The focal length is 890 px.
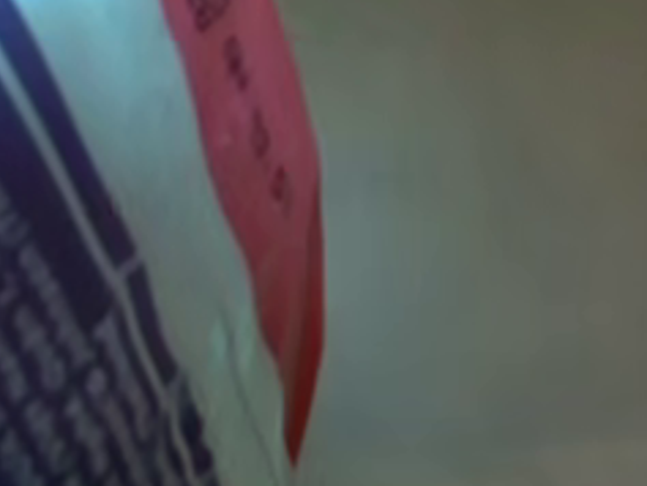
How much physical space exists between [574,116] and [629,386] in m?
0.105

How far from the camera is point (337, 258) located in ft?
1.187

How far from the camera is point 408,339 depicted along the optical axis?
36.0 cm

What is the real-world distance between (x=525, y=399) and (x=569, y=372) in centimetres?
1.9

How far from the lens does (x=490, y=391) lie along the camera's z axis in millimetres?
360

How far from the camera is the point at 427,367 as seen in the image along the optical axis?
0.359 meters

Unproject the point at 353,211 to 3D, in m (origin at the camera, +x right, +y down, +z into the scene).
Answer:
(0.010, -0.013, 0.366)

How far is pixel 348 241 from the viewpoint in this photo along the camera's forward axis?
36.4 centimetres

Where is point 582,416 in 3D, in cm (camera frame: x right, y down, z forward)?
(9.1, 6.3, 36.3)

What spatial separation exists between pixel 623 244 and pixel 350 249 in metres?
0.102

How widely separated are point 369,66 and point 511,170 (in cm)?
6.9

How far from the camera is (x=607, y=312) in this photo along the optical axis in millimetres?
370

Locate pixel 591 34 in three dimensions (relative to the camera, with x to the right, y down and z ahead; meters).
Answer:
(0.104, -0.085, 0.388)

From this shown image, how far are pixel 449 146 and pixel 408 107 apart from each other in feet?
0.072

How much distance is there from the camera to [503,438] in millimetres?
358

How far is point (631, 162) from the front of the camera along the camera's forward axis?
0.381 metres

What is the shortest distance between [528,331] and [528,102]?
91mm

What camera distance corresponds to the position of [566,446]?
360 millimetres
